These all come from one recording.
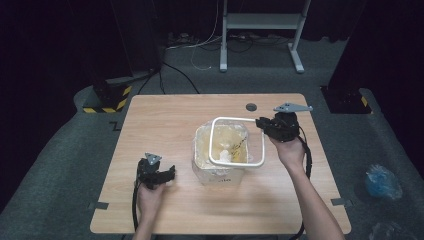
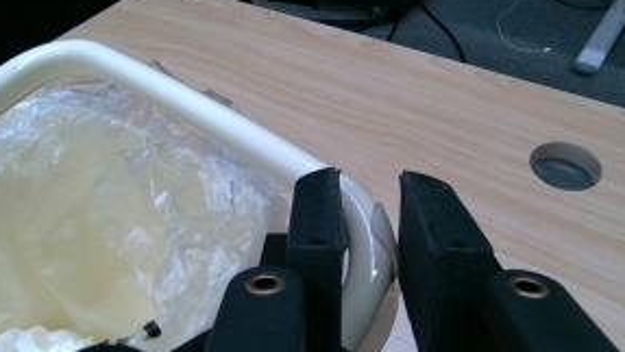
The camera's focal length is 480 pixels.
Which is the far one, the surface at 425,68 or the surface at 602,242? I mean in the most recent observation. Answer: surface at 425,68
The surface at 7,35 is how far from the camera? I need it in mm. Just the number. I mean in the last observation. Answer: 896
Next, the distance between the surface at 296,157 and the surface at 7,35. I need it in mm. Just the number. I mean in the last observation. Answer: 978
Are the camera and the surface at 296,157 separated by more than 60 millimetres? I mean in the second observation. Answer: Yep.
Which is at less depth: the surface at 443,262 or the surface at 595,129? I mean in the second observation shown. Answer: surface at 443,262
